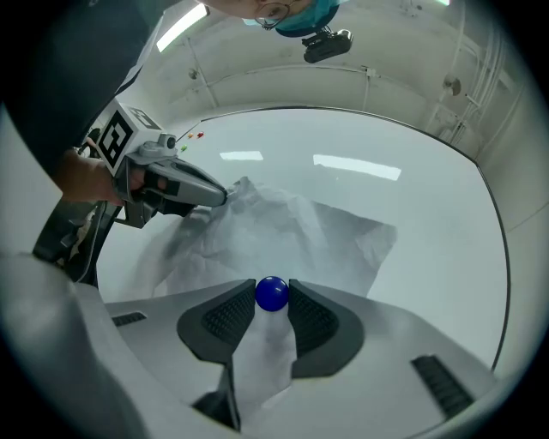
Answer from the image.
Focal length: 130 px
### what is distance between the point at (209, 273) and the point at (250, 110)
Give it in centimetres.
49.2 centimetres

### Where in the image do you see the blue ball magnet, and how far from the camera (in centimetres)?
(273, 294), 10.6 centimetres

